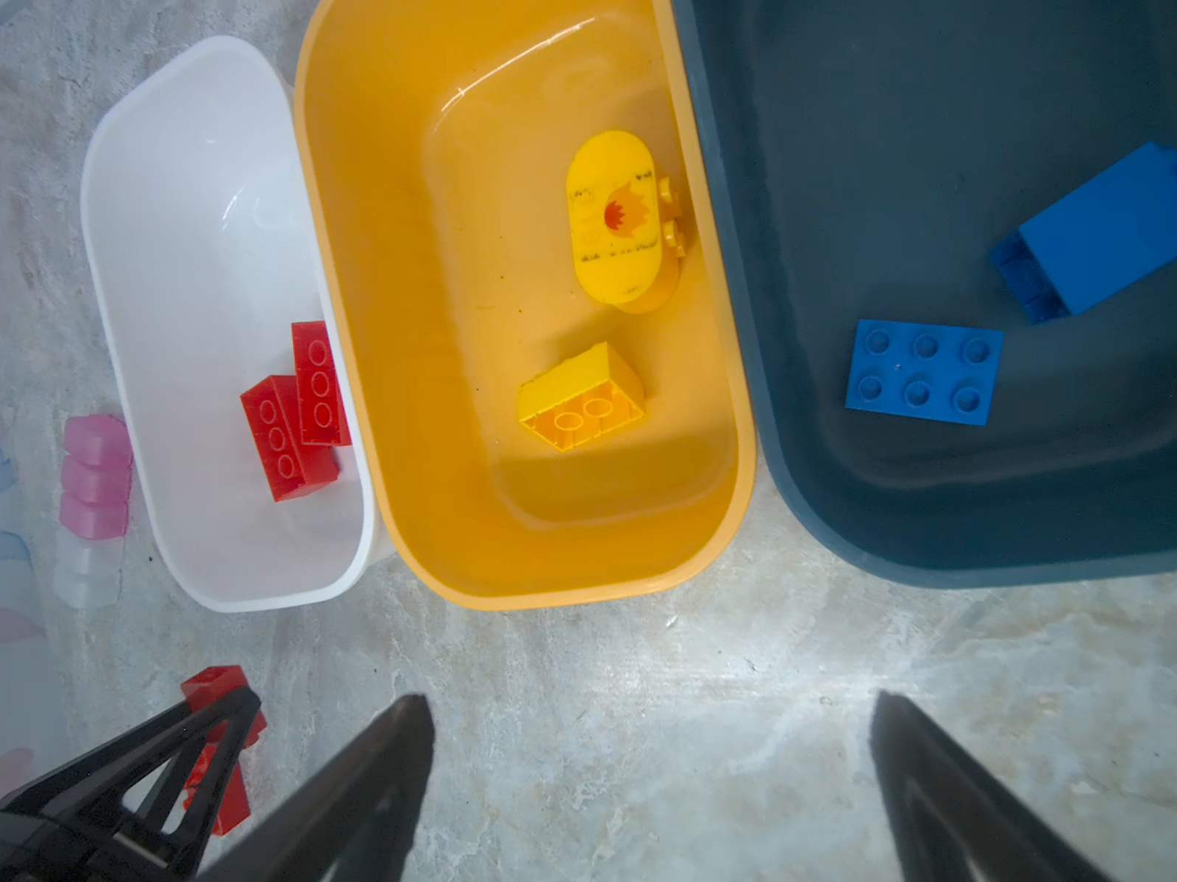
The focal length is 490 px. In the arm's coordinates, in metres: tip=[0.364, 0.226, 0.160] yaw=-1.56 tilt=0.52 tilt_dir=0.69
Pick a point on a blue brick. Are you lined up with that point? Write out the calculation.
Blue brick: at (922, 369)
Going straight down, the gripper lands at: (753, 536)
Error right in the picture ≈ 0.064 m
Error up in the picture ≈ 0.068 m
Picture right, in the arm's axes = (cos(yaw), sin(yaw)) = (cos(-1.56), sin(-1.56)) = (0.011, -1.000)
Picture up, in the arm's axes = (-sin(yaw), cos(yaw)) = (1.000, 0.011)
Move = error right × picture right + error up × picture up = 0.064 × (0.011, -1.000) + 0.068 × (1.000, 0.011) = (0.069, -0.063) m
Target = tip + move = (0.364, 0.226) + (0.069, -0.063) = (0.433, 0.163) m
Length of the move = √(0.069² + (-0.063)²) = 0.093 m
Lined up (within 0.02 m)? 0.093 ≥ 0.02, so no
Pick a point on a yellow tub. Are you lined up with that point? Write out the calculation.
Yellow tub: at (451, 99)
Going straight down, the gripper lands at: (753, 536)
Error right in the picture ≈ -0.150 m
Error up in the picture ≈ 0.201 m
Picture right, in the arm's axes = (cos(yaw), sin(yaw)) = (cos(-1.56), sin(-1.56)) = (0.011, -1.000)
Picture up, in the arm's axes = (-sin(yaw), cos(yaw)) = (1.000, 0.011)
Move = error right × picture right + error up × picture up = -0.150 × (0.011, -1.000) + 0.201 × (1.000, 0.011) = (0.199, 0.152) m
Target = tip + move = (0.364, 0.226) + (0.199, 0.152) = (0.563, 0.378) m
Length of the move = √(0.199² + 0.152²) = 0.250 m
Lined up (within 0.02 m)? 0.250 ≥ 0.02, so no
